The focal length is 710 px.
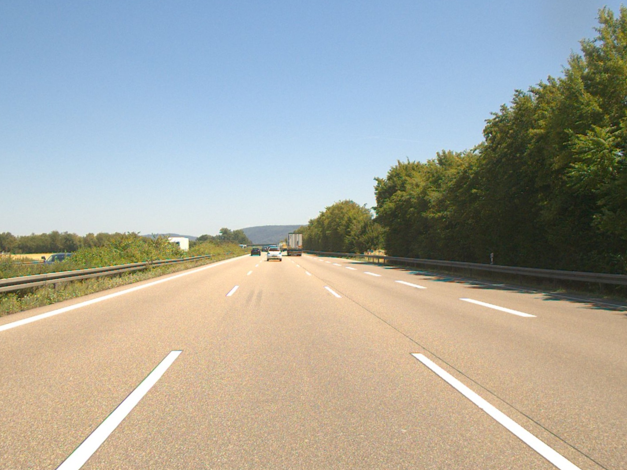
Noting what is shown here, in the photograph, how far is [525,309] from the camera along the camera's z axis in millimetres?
18231

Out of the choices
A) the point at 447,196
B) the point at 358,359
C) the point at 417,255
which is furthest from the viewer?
the point at 417,255

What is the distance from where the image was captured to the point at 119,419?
6287 millimetres

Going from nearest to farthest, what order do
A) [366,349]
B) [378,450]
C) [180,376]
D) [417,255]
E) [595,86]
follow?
1. [378,450]
2. [180,376]
3. [366,349]
4. [595,86]
5. [417,255]

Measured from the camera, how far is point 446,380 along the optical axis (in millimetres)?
8340

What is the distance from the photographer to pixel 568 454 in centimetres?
537

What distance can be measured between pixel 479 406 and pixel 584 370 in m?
2.82

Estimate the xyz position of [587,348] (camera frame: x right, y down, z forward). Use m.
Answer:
(4.25, 1.68, 11.21)

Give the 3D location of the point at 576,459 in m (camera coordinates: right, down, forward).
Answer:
(1.94, 1.58, 5.31)

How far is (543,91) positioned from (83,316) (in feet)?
80.2

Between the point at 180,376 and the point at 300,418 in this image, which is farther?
the point at 180,376

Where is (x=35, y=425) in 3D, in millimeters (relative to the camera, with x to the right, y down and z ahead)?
(-2389, 1558, 5999)

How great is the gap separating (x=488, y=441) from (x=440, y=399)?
1622 mm

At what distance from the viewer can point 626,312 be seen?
17.6 metres

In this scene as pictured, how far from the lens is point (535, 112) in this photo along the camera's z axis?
33.1 meters

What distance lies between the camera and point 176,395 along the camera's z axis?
24.0 feet

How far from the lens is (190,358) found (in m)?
9.77

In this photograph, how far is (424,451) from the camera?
5441 mm

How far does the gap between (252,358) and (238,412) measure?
3.20 m

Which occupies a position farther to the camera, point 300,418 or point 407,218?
point 407,218

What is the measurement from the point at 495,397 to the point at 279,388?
228cm

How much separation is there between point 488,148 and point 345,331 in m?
26.1

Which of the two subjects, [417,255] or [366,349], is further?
[417,255]
